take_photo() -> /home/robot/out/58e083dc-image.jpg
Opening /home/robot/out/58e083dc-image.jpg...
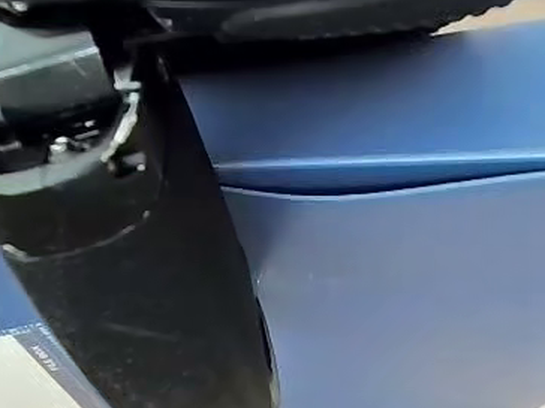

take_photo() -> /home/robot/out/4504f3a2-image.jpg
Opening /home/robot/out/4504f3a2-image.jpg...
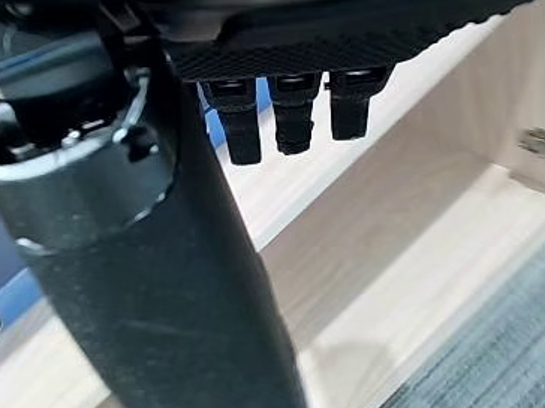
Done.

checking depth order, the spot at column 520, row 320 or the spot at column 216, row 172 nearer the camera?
the spot at column 216, row 172
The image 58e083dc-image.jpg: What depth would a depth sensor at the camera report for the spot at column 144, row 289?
6.6 cm
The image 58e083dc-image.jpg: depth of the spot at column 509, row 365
15.5 cm
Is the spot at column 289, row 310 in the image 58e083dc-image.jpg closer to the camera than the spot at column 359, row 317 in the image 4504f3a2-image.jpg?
yes
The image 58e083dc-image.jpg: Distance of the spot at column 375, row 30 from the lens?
6.7 cm
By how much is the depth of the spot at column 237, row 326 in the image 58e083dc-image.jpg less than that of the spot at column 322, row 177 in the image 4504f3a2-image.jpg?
21.1 cm
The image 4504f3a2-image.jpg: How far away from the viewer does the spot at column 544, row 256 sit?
58.9 cm
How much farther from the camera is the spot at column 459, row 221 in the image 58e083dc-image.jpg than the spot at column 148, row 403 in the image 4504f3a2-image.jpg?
2.3 cm
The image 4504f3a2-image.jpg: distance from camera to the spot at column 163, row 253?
6.2 cm
